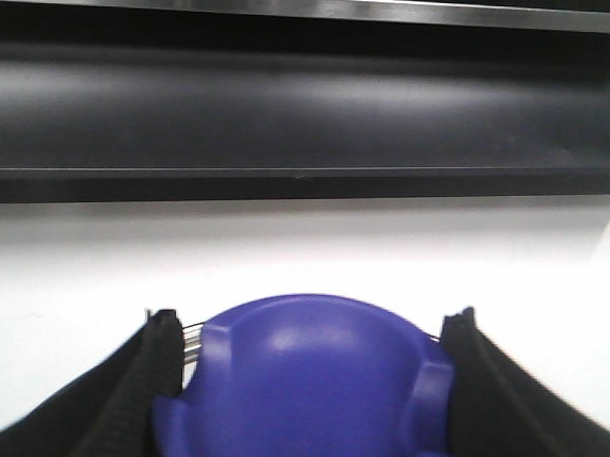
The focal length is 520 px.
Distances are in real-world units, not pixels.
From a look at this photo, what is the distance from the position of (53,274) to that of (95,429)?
1.219ft

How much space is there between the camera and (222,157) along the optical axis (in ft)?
1.175

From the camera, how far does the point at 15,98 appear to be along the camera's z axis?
338 mm

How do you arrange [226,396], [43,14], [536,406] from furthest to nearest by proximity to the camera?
[43,14], [226,396], [536,406]

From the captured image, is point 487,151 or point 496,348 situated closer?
point 496,348

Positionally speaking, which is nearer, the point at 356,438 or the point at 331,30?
the point at 356,438

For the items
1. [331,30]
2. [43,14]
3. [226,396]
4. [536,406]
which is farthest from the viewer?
[331,30]

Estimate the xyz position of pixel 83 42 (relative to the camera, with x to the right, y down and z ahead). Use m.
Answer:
(-0.146, -0.123, 0.346)

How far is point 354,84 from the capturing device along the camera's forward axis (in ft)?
1.275

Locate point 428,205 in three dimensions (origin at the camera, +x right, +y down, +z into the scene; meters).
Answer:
(0.107, -0.020, 0.455)

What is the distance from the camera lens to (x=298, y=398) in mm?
116

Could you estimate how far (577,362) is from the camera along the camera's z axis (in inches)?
20.07

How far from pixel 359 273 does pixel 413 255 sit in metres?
0.050

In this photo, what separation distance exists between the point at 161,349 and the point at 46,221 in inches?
13.51

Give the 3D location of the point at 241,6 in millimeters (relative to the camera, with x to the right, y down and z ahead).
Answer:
(-39, -136, 319)

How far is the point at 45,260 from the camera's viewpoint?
40.4 centimetres

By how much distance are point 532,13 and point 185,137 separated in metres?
0.257

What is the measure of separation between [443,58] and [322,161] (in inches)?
5.20

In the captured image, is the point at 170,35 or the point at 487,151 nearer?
the point at 170,35

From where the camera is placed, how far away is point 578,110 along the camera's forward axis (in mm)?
425

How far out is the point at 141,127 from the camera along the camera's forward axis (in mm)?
352

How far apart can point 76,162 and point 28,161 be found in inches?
1.10

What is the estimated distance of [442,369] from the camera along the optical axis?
0.360 feet
